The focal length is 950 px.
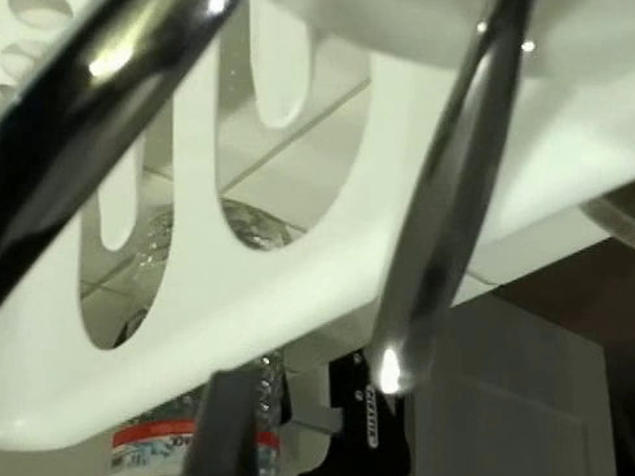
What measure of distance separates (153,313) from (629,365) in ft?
9.621

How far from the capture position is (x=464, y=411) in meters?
2.435

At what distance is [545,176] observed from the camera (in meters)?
0.168

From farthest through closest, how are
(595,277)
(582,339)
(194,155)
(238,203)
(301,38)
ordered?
1. (582,339)
2. (595,277)
3. (238,203)
4. (194,155)
5. (301,38)

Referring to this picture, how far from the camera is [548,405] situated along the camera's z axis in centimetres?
268.3

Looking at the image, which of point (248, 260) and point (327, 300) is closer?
point (327, 300)

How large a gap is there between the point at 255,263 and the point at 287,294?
0.017m

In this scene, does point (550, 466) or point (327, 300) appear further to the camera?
point (550, 466)

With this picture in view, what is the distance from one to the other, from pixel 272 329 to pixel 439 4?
0.312 ft

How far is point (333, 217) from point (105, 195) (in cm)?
12.0

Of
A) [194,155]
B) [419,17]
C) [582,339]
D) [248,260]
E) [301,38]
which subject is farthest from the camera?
[582,339]

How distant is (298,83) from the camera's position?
241 millimetres

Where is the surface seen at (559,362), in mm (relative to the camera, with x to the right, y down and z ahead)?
(715, 370, 2769)

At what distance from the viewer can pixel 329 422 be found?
620 mm

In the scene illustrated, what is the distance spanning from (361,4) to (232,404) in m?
0.063

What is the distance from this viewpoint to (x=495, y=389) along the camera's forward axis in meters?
2.541

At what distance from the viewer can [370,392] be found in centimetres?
63.5

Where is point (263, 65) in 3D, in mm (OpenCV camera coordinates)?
(-14, -45, 252)

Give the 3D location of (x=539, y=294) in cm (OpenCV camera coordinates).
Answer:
(60.8, 15.5, 257.0)

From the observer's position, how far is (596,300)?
101.43 inches

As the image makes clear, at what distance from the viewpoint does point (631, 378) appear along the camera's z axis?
305.1cm

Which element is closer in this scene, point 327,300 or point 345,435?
point 327,300

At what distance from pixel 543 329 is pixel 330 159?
2.510 m
